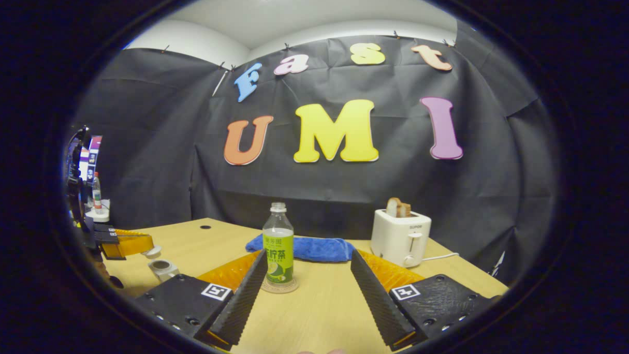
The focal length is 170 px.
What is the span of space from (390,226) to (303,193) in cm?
39.5

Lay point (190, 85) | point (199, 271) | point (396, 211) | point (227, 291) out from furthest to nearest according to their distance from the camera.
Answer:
point (190, 85) > point (396, 211) > point (199, 271) > point (227, 291)

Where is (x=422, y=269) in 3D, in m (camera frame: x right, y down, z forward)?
(0.293, 0.279, 0.307)

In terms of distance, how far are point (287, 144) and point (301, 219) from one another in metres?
0.388

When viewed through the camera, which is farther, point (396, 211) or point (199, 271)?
point (396, 211)

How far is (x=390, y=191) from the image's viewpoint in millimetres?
559

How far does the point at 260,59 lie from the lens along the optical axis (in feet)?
3.416

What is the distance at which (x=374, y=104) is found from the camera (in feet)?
2.074

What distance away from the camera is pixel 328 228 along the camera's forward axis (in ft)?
2.083

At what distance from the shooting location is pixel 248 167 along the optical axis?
80.6 cm

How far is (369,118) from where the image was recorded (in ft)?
2.068

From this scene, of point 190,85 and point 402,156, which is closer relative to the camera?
point 402,156

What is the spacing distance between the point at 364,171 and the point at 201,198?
103.5cm

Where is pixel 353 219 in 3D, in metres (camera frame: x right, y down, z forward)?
(0.149, 0.183, 0.603)

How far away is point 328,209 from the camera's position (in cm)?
63.4

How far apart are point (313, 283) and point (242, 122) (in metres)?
0.990

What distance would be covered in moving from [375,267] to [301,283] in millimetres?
304

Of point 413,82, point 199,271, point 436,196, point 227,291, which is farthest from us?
point 413,82

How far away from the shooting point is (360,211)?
1.946ft

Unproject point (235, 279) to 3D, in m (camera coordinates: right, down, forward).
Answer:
(-0.052, 0.078, 0.082)

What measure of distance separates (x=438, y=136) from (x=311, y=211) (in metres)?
0.608

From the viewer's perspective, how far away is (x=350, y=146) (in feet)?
2.101

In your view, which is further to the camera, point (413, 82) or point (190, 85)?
point (190, 85)
